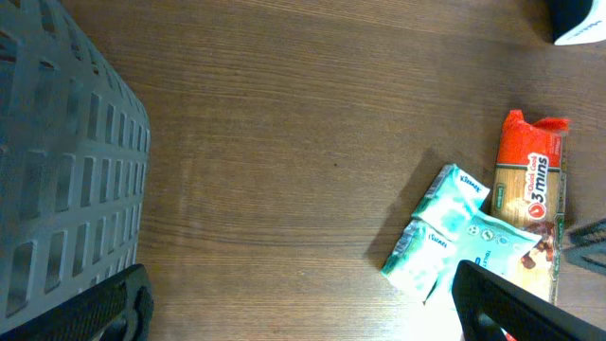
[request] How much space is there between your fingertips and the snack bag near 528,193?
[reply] 364 millimetres.
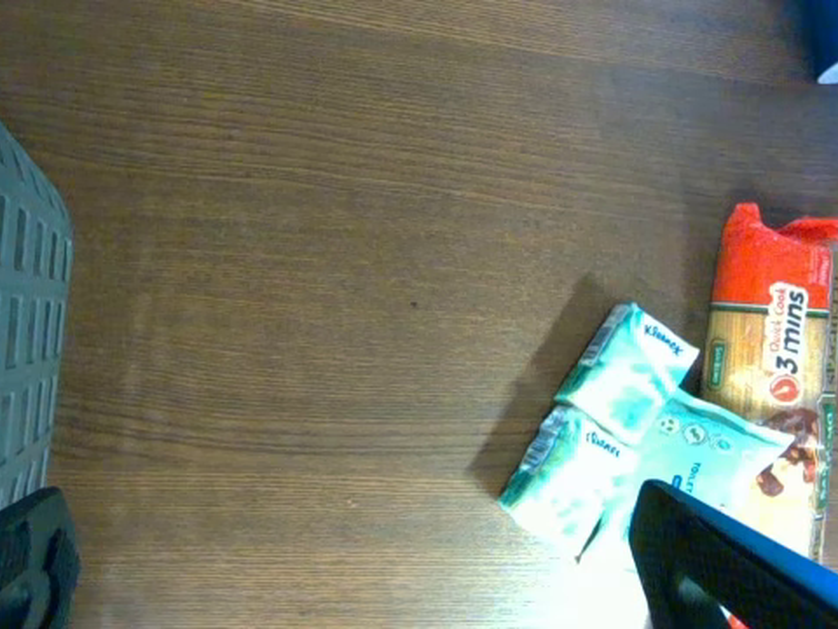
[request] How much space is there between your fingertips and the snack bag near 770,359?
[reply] 379 millimetres.
